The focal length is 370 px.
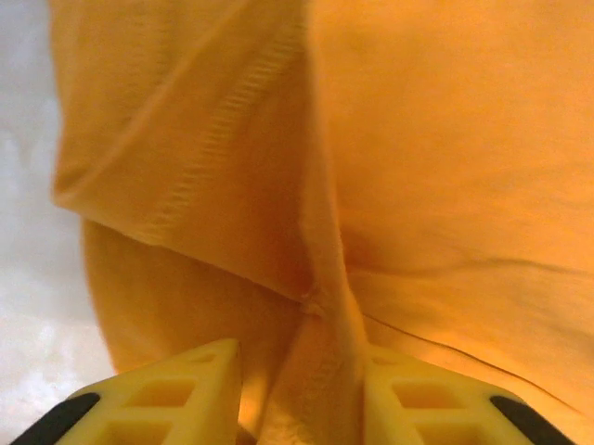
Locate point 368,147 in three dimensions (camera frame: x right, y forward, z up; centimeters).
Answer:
(2.2, 10.6, 2.2)

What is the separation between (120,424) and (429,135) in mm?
101

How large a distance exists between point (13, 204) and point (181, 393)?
8.1cm

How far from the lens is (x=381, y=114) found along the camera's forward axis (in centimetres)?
10.5

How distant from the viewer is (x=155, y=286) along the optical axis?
0.326 ft

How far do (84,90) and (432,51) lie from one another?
0.094 meters

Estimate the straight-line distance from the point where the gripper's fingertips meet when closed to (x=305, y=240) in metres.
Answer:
0.031

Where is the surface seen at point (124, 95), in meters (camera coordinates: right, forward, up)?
(-0.041, 0.089, 0.032)

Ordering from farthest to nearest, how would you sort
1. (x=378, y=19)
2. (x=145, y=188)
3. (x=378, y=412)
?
(x=378, y=19) → (x=145, y=188) → (x=378, y=412)

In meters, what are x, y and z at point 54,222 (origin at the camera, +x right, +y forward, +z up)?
(-0.071, 0.108, 0.001)

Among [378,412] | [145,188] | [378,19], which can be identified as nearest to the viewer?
[378,412]

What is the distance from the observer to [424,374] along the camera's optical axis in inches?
2.88

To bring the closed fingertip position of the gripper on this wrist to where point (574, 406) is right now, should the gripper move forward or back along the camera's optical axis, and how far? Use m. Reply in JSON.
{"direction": "forward", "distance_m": 0.018}

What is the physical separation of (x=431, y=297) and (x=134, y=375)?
8.2 cm

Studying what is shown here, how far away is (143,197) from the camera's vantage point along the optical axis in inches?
3.24

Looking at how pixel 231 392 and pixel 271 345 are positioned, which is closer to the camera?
pixel 231 392

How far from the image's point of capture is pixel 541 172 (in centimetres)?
10.6

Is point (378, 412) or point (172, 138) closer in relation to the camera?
point (378, 412)

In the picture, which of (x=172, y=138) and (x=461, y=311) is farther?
(x=461, y=311)

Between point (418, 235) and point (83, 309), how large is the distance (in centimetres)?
10.3

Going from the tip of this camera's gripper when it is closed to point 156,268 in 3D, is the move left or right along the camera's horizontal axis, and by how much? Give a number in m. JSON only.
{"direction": "left", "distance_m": 0.037}

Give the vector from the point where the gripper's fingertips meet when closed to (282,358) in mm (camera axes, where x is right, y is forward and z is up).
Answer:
(-3, 5, -2)

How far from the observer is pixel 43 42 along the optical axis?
0.339 feet

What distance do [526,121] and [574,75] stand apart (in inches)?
0.72

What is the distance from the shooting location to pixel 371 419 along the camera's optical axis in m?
0.062

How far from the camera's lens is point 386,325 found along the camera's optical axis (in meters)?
0.108

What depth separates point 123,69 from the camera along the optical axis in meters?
0.090
